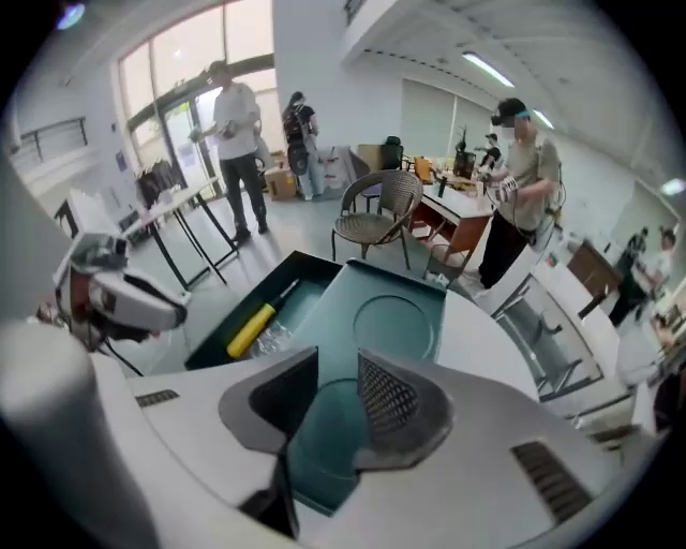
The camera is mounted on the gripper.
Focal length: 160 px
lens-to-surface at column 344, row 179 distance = 313 centimeters.
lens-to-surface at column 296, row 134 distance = 191 centimeters.
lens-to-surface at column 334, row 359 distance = 15 centimeters.
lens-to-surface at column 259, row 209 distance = 170 centimeters.
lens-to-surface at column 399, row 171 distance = 93 centimeters.
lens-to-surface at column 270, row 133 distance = 248 centimeters.
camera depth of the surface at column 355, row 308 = 19 centimeters.
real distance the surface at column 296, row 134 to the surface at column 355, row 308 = 273 centimeters.
